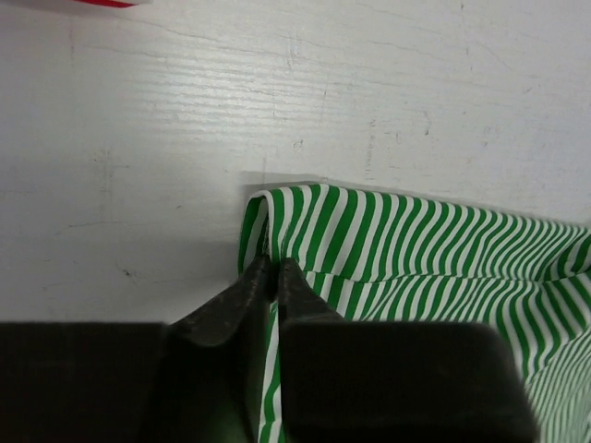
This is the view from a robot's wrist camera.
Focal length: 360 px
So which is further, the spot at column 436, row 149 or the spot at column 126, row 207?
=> the spot at column 436, row 149
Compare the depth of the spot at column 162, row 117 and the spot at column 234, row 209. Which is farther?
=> the spot at column 234, row 209
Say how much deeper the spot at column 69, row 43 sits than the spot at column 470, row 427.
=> 7.6cm
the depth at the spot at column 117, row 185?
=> 12.2cm
